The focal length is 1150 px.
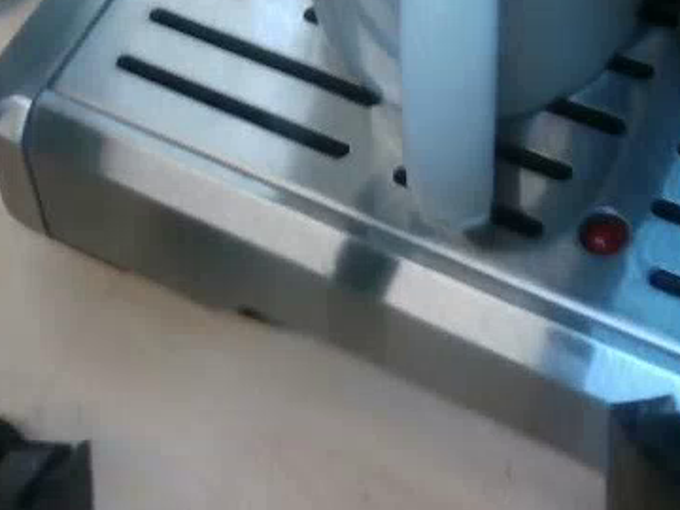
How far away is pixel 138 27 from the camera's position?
0.292 metres

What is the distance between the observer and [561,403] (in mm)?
254

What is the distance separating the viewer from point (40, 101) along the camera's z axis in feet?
0.943

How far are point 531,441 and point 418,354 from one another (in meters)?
0.041

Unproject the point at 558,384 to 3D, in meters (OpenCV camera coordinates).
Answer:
(0.047, 0.028, 0.249)

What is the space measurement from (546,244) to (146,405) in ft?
0.391

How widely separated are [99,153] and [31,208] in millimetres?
39

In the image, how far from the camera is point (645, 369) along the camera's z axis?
0.239 m

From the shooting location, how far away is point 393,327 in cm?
26.7

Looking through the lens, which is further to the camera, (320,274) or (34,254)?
(34,254)

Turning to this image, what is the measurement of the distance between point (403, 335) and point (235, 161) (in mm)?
57

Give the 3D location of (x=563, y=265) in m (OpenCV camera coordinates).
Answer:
(0.048, 0.002, 0.248)

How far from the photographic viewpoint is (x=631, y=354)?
24.0cm

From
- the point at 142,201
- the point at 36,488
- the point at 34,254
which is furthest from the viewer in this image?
the point at 34,254

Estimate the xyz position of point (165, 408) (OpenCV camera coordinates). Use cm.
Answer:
(-4.6, 4.1, 30.6)

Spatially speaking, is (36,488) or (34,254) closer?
(36,488)

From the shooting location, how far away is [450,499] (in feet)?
0.935

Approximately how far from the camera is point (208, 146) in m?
0.274

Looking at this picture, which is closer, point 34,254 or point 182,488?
point 182,488

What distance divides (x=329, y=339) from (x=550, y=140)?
76mm

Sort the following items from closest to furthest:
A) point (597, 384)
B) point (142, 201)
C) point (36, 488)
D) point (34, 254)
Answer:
point (36, 488), point (597, 384), point (142, 201), point (34, 254)

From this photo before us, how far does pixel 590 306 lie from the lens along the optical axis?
0.799ft

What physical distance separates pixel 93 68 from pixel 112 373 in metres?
0.082
